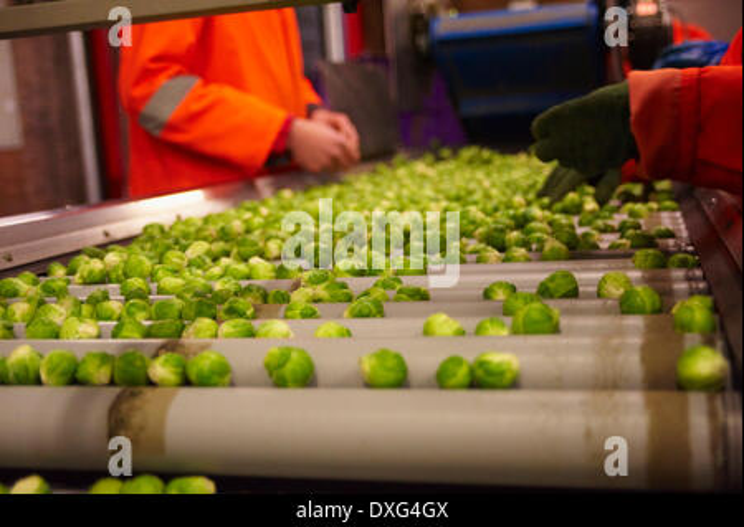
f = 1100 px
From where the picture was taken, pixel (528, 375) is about 1.22 m away.
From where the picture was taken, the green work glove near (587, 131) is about 1.59 m away.
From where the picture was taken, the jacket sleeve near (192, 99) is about 2.31 m away.
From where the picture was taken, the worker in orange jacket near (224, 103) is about 2.30 m away.
